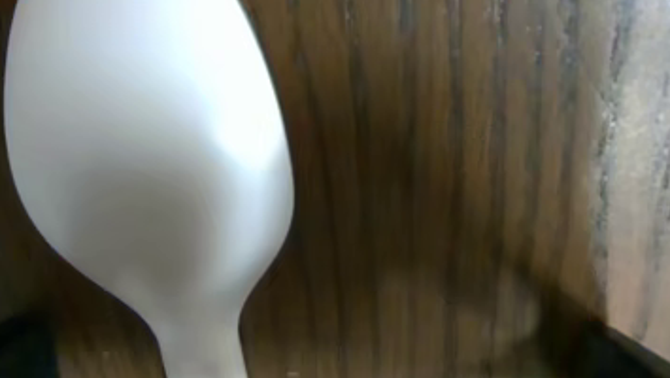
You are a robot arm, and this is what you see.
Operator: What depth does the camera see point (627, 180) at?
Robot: 8.2 cm.
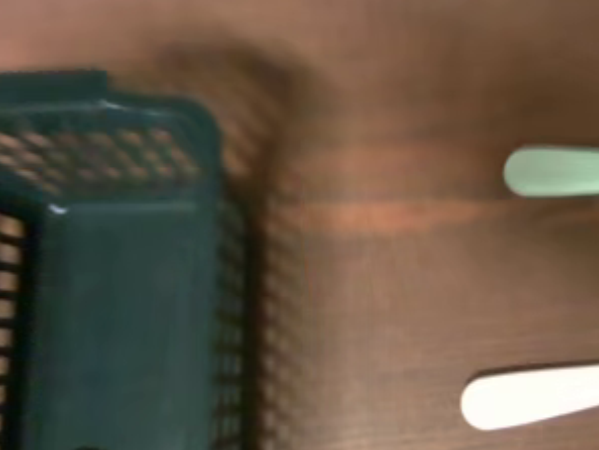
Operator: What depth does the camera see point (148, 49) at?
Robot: 35.4 cm.
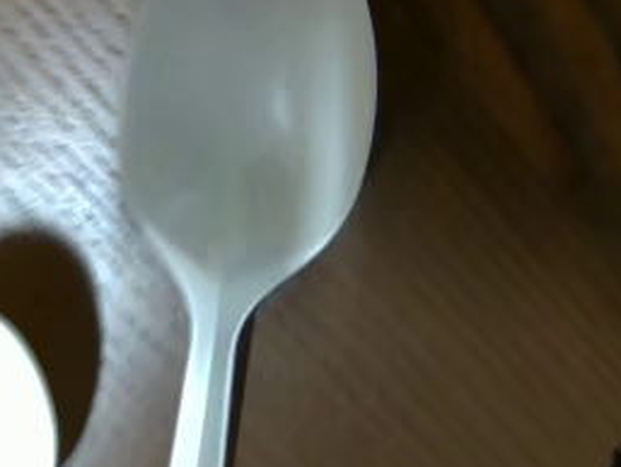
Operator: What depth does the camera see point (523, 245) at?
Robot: 13.3 cm.
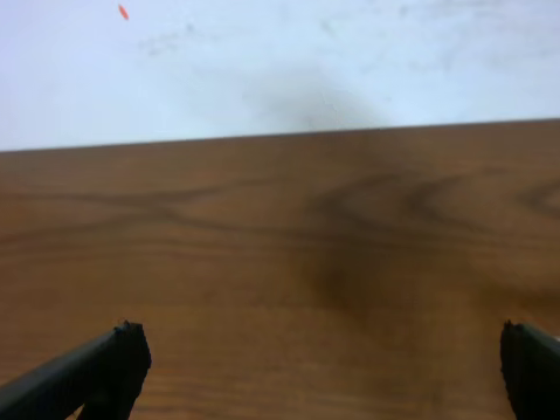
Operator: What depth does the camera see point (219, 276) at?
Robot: 38.2 cm.
